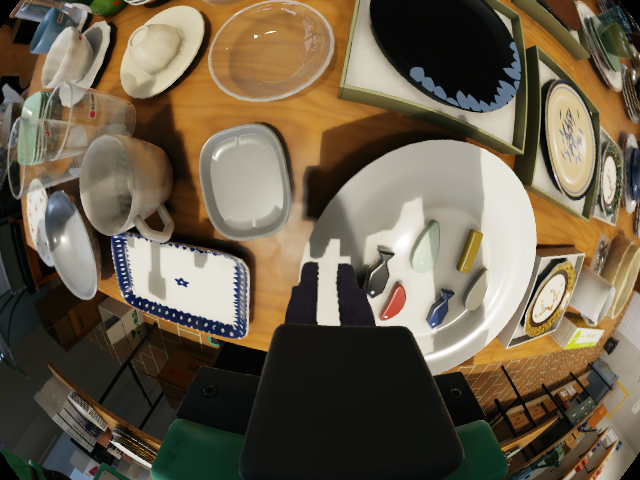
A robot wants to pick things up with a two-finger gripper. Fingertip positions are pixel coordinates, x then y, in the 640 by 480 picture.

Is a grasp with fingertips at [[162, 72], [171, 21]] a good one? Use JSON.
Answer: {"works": true}

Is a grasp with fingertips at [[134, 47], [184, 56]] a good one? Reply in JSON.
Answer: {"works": true}

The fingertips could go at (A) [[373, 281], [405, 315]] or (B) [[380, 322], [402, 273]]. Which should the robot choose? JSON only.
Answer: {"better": "B", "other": "blocked"}

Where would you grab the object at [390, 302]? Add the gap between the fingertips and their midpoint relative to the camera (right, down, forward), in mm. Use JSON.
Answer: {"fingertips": [[381, 322], [404, 273]], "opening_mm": 64, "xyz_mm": [76, 63, 231]}

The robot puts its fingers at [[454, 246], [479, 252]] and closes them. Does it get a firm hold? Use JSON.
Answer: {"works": true}

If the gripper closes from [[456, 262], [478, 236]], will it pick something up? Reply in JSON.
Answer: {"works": false, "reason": "too_narrow"}

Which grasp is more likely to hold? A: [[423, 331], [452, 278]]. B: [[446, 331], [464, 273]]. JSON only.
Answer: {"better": "A", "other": "misses"}

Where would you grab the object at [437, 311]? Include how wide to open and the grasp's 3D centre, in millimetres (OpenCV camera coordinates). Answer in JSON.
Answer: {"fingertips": [[422, 306], [452, 307]], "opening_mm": 43, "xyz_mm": [135, 77, 234]}

